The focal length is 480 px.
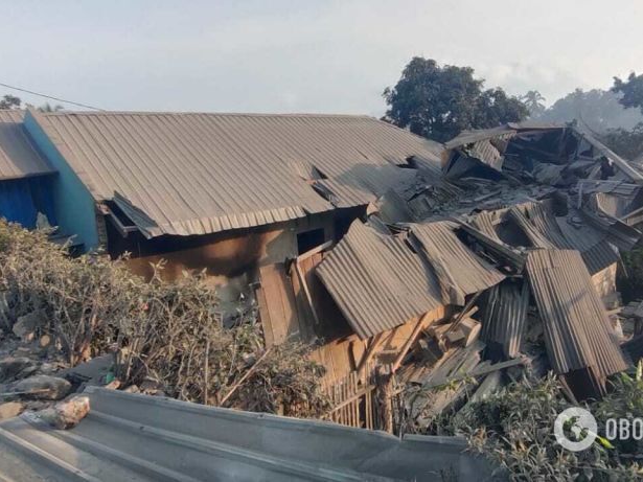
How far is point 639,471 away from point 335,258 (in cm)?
432

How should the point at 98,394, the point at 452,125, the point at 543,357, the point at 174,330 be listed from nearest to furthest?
the point at 98,394, the point at 174,330, the point at 543,357, the point at 452,125

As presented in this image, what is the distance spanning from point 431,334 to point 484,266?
1.43 metres

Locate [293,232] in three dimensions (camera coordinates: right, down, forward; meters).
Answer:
(-0.54, -0.17, 9.81)

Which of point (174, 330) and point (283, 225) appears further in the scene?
point (283, 225)

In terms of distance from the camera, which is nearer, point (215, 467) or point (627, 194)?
point (215, 467)

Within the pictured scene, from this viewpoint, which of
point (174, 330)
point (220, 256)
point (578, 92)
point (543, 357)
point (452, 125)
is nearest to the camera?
point (174, 330)

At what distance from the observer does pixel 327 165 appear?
11.4 metres

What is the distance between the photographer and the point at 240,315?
4.91 meters

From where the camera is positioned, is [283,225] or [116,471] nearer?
[116,471]

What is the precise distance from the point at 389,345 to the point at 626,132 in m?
11.8

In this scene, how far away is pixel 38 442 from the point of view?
3.13 m

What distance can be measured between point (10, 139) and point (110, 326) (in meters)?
7.27

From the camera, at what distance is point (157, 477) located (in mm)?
2727

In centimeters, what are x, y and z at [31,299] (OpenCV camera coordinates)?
(-310, 63, 552)

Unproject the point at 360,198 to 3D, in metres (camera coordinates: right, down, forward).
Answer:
(0.85, -0.91, 10.21)

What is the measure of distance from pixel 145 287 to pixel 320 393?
75.0 inches

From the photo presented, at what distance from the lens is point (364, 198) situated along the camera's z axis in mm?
10254

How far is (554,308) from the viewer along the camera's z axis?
693 centimetres

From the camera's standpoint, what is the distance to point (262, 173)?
1004 cm

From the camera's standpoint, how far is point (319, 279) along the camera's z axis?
5745 millimetres

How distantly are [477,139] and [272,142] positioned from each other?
5.15m

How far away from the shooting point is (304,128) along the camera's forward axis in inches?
541
